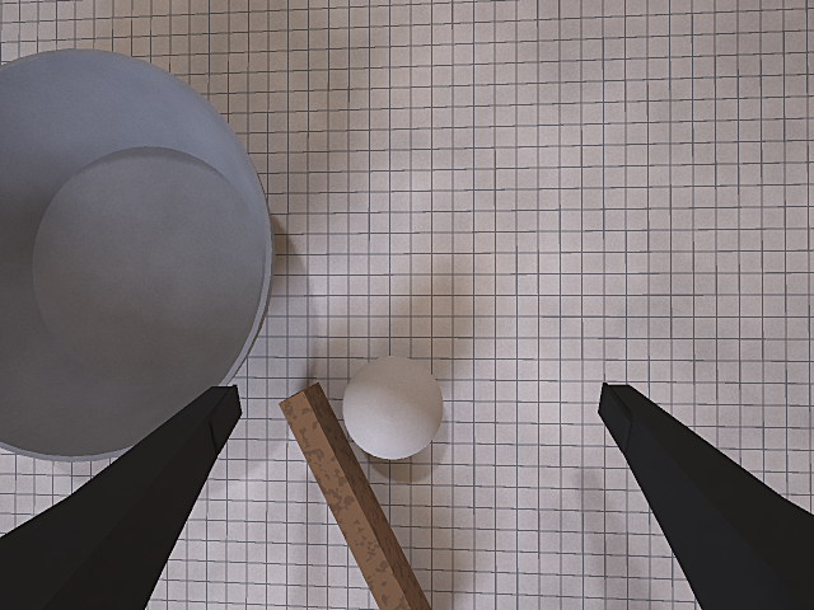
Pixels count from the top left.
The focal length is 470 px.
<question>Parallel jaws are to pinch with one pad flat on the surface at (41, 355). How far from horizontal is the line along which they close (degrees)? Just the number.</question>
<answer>28</answer>
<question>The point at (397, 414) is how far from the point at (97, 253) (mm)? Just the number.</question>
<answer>153</answer>
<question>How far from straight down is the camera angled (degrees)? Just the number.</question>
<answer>4</answer>
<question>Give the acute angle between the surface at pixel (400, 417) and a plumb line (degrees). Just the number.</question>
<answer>77</answer>
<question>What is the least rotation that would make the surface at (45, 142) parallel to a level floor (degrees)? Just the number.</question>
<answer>64</answer>
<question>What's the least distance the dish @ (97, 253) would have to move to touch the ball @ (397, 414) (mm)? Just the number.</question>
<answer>39</answer>
